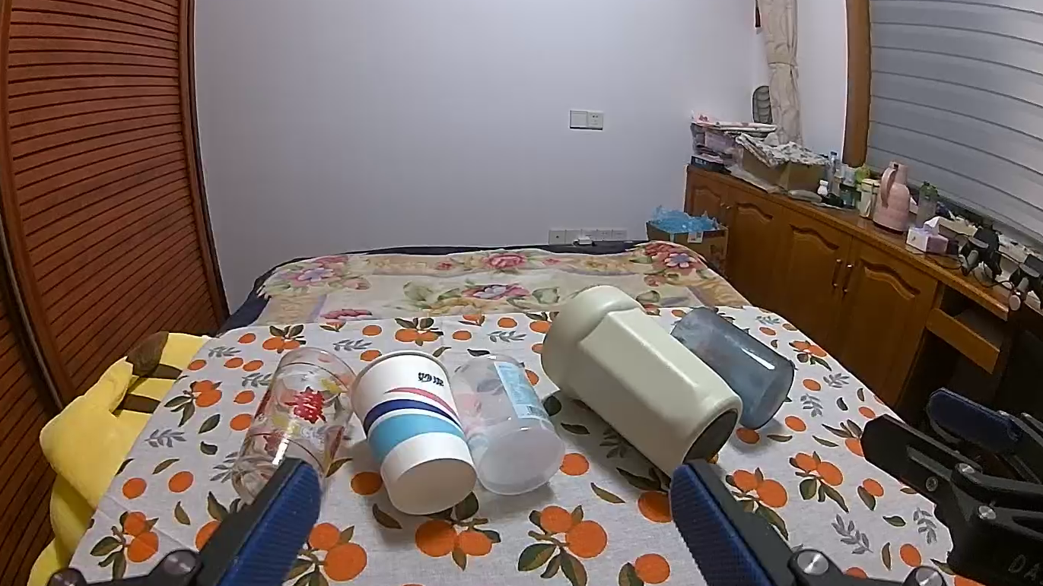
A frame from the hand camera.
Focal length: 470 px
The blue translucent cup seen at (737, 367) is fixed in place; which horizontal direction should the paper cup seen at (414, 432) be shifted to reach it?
right
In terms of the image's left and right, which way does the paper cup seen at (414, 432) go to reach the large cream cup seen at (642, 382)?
right
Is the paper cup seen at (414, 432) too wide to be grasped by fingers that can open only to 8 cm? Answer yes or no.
no
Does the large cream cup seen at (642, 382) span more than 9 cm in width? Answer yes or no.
no
